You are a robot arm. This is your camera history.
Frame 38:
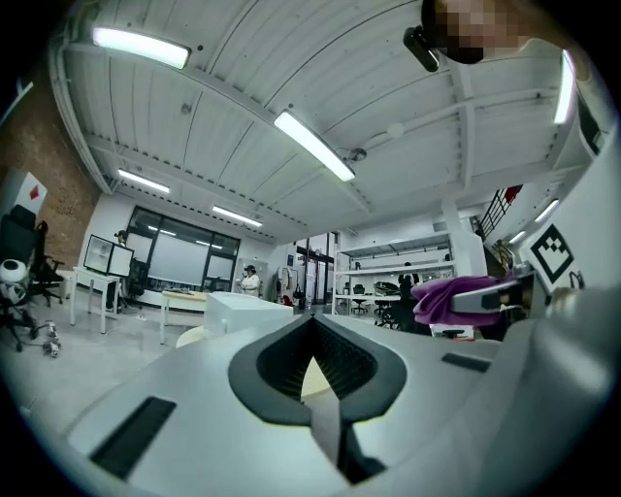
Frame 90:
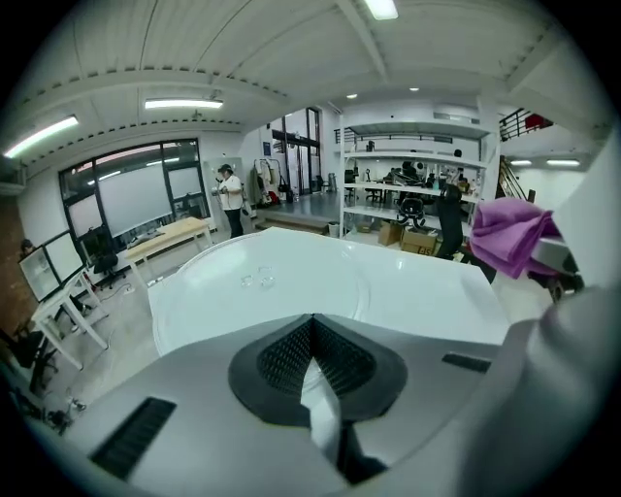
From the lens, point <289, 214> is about 3.8 m away.
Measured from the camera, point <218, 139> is 3.1 m away.
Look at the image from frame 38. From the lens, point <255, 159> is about 2.0 m away.
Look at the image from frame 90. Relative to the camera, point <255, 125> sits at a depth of 3.2 m.
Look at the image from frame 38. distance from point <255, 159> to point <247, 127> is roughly 0.6 m
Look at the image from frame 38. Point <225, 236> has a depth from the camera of 4.6 m.
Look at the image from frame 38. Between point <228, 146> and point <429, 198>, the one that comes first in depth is point <228, 146>.
